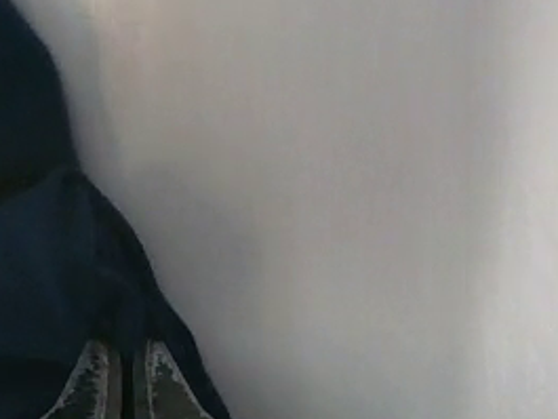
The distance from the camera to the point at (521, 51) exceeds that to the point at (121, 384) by 0.021 m.
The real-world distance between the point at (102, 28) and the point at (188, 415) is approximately 0.083 m.
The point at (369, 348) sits 0.152 m from the camera.
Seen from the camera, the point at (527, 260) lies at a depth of 0.141 m.
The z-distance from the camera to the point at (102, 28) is 0.155 m.
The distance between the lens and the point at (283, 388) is 0.158 m.
